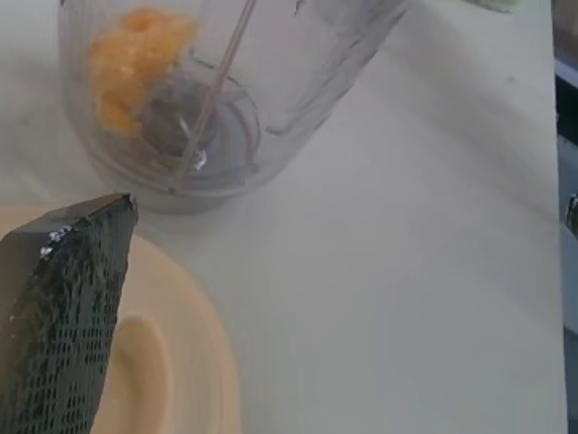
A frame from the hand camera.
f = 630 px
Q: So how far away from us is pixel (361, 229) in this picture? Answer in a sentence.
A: The distance from the camera to pixel (361, 229) comes out to 294 mm.
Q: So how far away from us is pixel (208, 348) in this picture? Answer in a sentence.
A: The distance from the camera to pixel (208, 348) comes out to 200 mm.
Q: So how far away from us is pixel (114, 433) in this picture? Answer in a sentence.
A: The distance from the camera to pixel (114, 433) comes out to 178 mm.
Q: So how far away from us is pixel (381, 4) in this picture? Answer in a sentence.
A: The distance from the camera to pixel (381, 4) comes out to 182 mm.
